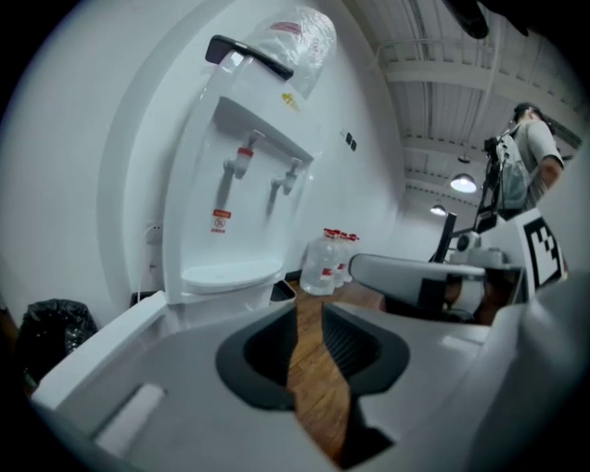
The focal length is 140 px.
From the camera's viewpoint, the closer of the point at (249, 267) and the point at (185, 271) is the point at (185, 271).
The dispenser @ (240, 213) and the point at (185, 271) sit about 147 millimeters from each other.
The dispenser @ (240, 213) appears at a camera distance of 267 millimeters.
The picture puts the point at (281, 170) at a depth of 299 millimeters.
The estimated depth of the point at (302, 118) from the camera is 242 millimeters.
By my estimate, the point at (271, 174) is 285 millimeters from the camera.
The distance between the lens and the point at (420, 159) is 2592 millimeters.
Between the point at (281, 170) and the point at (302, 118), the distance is 123 millimeters.
